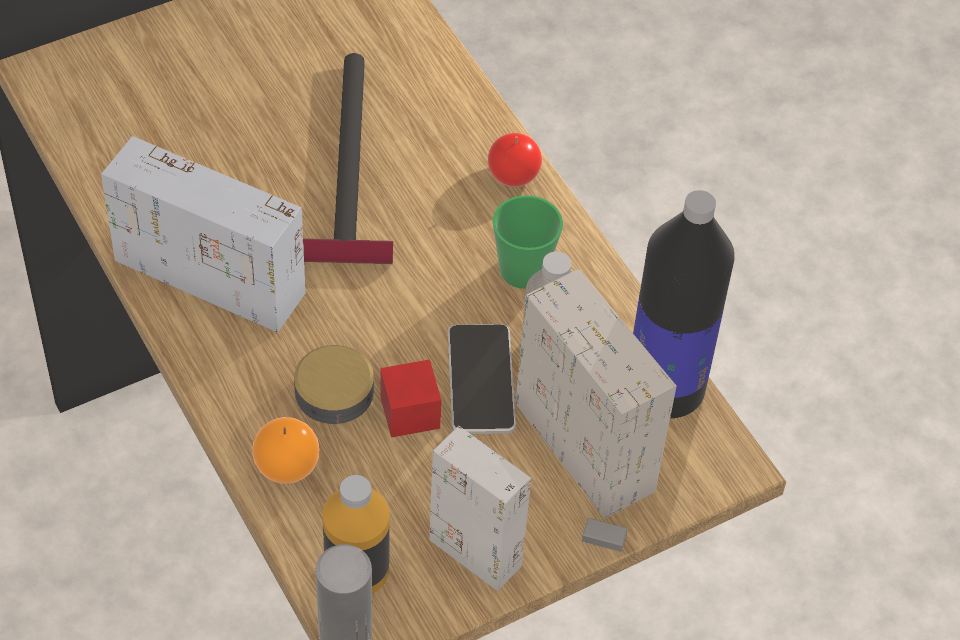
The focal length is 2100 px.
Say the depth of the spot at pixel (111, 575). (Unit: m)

2.97 metres

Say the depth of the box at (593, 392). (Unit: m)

2.07 metres

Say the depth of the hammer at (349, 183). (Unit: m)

2.41 metres

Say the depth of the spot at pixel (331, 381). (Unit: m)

2.23 metres

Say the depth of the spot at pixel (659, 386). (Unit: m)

2.05 metres

